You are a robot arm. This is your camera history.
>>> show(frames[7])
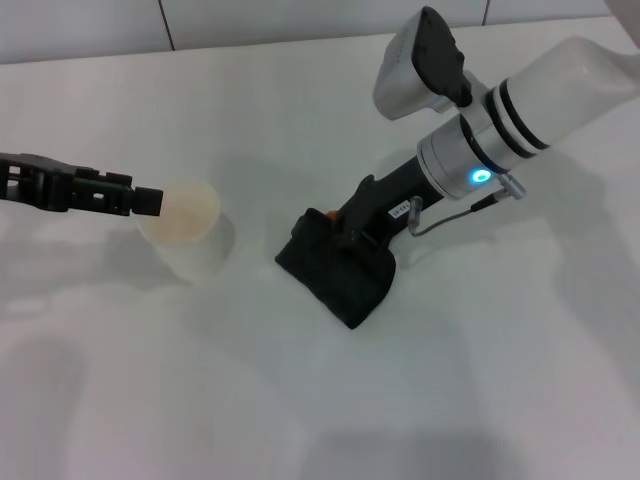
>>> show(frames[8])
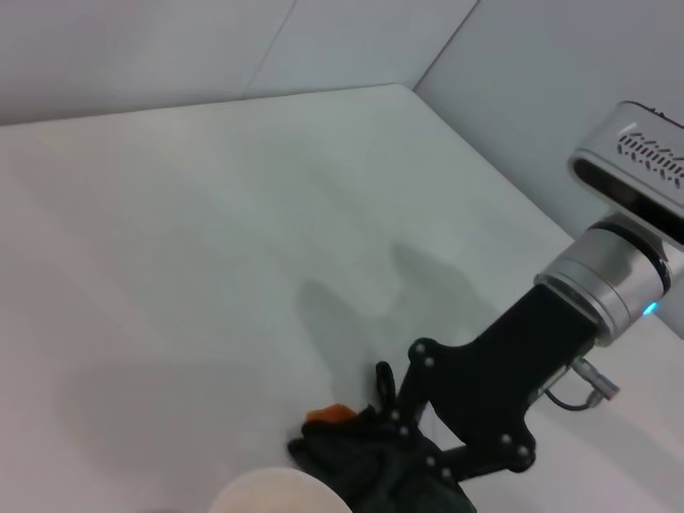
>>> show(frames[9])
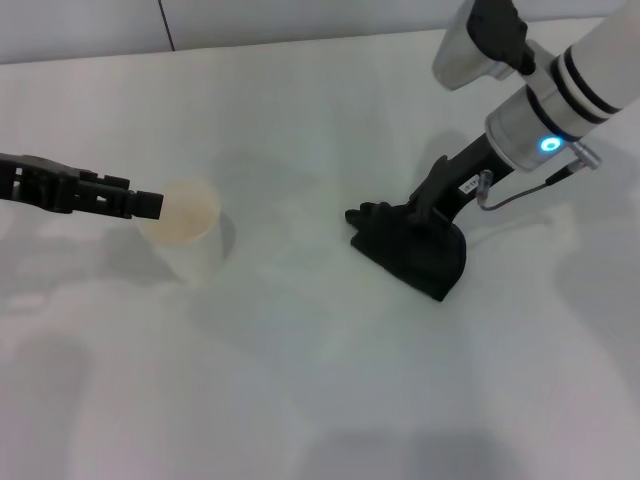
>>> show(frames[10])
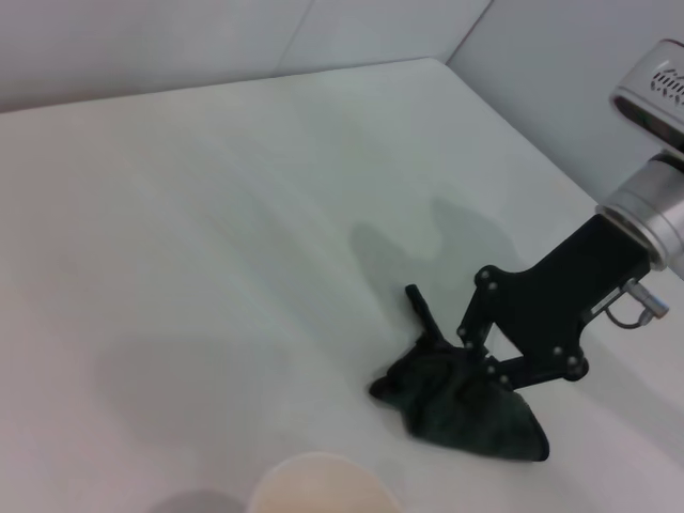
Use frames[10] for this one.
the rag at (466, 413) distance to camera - 42 centimeters.
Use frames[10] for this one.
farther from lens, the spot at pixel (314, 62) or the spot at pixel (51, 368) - The spot at pixel (314, 62).
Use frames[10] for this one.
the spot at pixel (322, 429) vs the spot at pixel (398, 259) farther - The spot at pixel (398, 259).
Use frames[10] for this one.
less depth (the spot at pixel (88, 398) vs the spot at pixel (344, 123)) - The spot at pixel (88, 398).
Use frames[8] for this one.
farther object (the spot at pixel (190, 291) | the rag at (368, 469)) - The spot at pixel (190, 291).
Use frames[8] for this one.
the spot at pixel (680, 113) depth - 76 centimeters.
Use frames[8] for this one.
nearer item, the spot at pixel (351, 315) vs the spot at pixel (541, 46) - The spot at pixel (351, 315).
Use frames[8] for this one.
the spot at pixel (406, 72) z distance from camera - 87 centimeters.
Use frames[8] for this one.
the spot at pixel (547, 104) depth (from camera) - 84 centimeters.
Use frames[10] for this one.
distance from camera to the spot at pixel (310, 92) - 63 centimeters.
